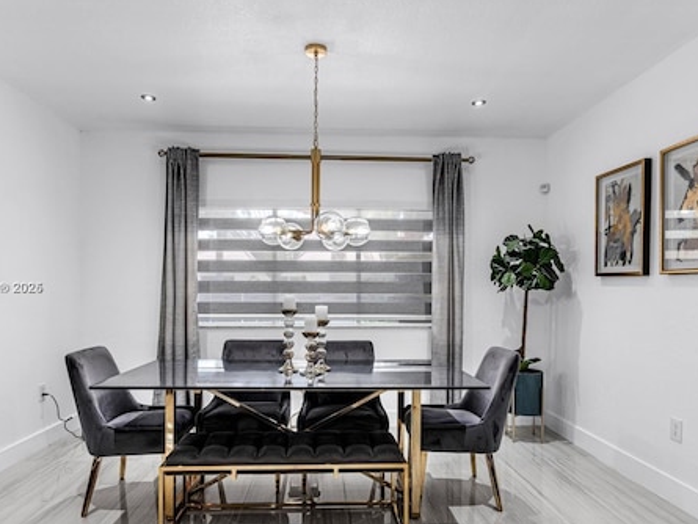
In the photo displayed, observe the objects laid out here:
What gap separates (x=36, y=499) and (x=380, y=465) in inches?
82.4

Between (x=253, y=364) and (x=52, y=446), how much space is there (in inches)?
80.3

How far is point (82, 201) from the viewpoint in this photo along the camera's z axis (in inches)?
194

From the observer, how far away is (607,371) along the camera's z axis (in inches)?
154

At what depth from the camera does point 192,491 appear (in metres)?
2.93

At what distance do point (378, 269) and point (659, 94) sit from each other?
2552mm

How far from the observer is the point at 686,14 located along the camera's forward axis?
9.33 feet

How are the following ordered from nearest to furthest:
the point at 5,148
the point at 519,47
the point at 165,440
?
the point at 165,440 < the point at 519,47 < the point at 5,148

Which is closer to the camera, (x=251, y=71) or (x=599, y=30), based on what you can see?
(x=599, y=30)

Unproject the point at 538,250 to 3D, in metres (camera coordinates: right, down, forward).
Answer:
(1.55, -0.09, 4.50)

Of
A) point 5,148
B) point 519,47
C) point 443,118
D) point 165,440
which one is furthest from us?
point 443,118

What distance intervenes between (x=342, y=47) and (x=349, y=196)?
195cm

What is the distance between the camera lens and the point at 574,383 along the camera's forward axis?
4.41 m

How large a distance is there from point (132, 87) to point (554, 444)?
4169 mm

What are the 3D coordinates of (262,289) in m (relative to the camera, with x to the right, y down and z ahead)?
(-0.79, 0.26, 4.99)

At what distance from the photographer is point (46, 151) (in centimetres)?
435

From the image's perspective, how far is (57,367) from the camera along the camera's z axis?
14.4 feet

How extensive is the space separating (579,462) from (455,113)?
9.17 feet

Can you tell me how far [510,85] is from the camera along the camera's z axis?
382cm

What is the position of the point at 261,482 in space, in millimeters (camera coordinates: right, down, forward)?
(-566, 1422, 3445)

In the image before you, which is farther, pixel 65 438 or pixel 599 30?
pixel 65 438

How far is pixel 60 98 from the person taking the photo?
4.08 m

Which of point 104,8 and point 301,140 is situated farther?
point 301,140
